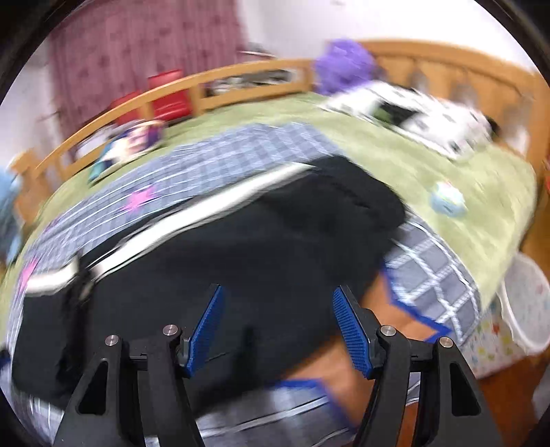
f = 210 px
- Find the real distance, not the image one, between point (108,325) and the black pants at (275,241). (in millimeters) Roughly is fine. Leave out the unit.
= 204
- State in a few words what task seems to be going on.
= Folding clothing
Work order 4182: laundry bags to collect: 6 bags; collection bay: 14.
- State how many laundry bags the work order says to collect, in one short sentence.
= The work order says to collect 6 laundry bags.
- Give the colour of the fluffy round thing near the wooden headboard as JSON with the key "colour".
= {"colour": "purple"}
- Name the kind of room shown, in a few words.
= A bedroom
